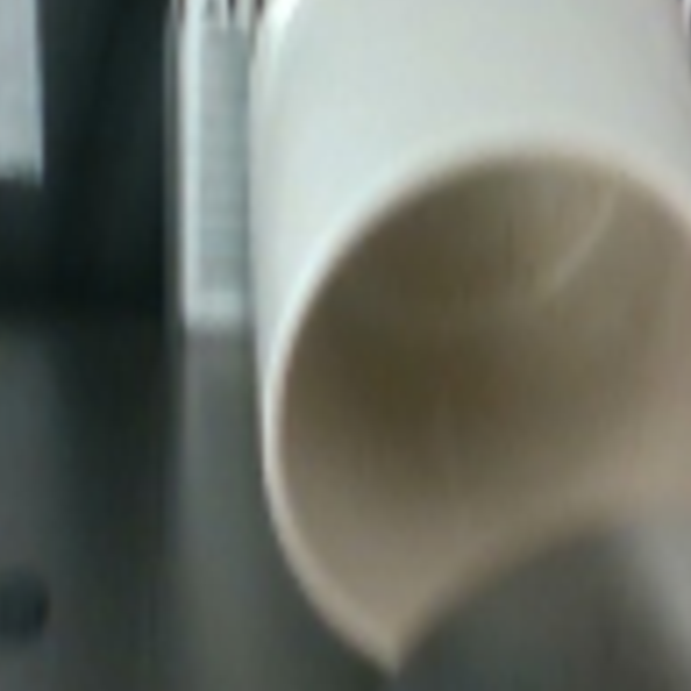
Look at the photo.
Let me know the depth of the spot at pixel 24,24.

about 42.3 cm

Say how far the spot at pixel 103,124 is from the spot at pixel 566,203.

about 11.5 cm

Estimate the camera's range to the spot at pixel 281,224.

about 34.4 cm

From where this photo was taken, how far away is the spot at pixel 89,409?

about 42.1 cm

Is the separation between the spot at pixel 46,60 and the camera under 18 cm?

no

how far away is the spot at pixel 46,60 from the spot at pixel 24,24

about 0.8 cm

